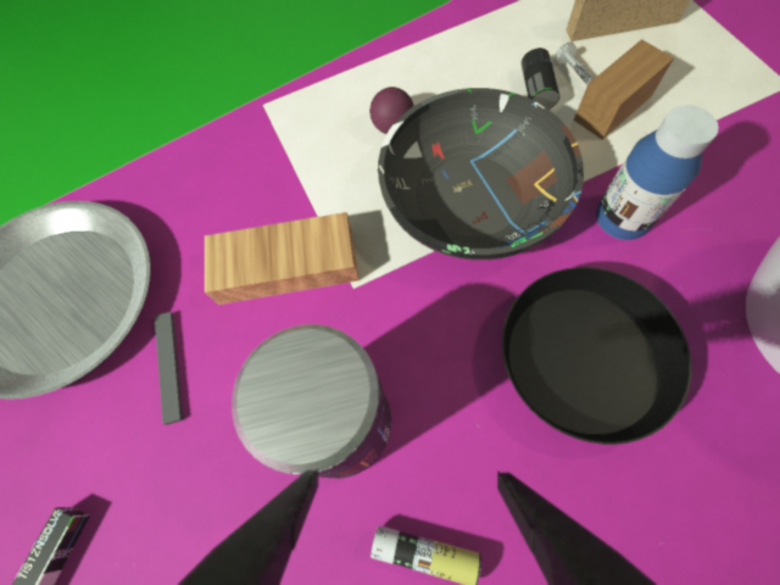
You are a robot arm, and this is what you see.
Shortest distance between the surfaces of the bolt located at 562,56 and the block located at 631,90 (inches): 0.5 inches
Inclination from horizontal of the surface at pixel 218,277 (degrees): 0°
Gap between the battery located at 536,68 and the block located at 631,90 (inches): 0.7 inches
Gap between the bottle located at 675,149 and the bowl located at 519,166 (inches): 0.9 inches
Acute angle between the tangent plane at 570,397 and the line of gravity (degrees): 90°
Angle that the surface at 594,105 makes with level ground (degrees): 90°
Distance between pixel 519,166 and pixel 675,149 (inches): 5.0 inches
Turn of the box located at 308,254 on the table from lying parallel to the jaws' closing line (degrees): 9°
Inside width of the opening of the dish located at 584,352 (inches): 4.7 inches
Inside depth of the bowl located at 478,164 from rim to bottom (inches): 1.6 inches
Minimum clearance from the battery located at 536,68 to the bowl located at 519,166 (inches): 1.3 inches
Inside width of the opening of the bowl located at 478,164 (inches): 5.7 inches
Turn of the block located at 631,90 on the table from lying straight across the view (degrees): 42°
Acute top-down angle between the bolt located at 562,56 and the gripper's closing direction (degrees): 66°
